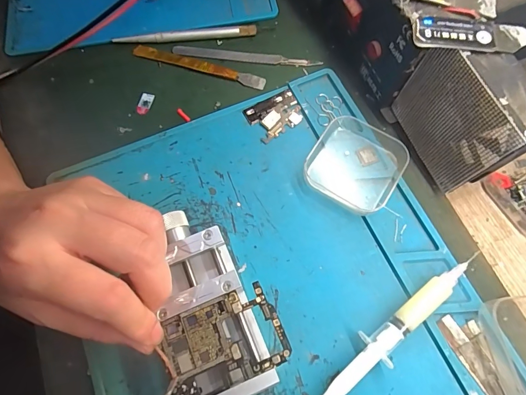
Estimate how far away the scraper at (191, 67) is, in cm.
30.4
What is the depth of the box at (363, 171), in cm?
26.0
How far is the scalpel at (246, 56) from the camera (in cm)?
30.8
